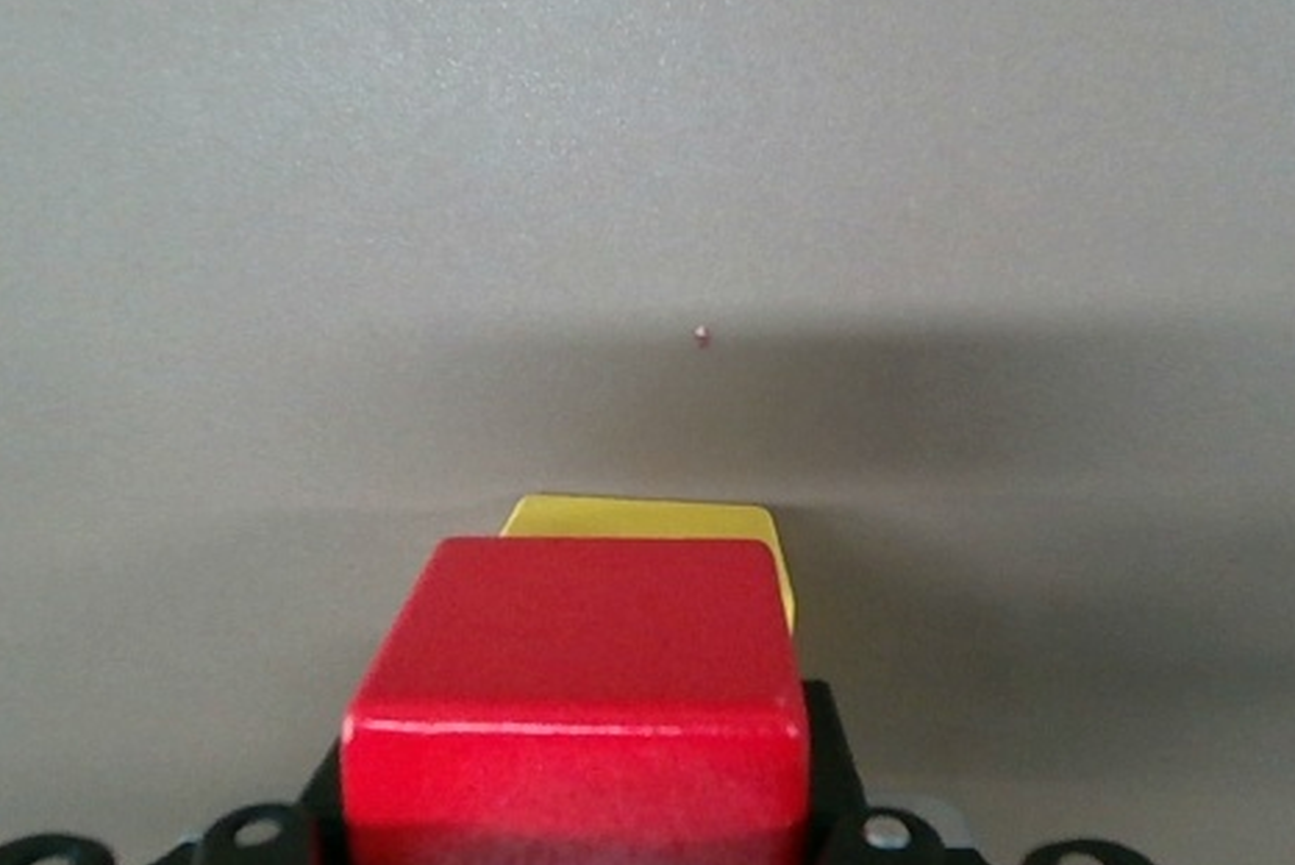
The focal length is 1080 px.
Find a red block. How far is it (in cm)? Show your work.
Position in the image: (576, 727)
Opposite edges: (343, 762), (807, 762)
Apparent size = 807 − 343 = 464 px
Actual size ≈ 4.9 cm
Depth = focal length × actual size ÷ apparent size = 1080 × 4.9 ÷ 464 = 11.4 cm
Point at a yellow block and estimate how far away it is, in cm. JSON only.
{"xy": [543, 513], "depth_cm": 20.4}
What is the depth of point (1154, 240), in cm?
20.2
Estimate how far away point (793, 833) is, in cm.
11.5
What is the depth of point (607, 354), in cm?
20.8
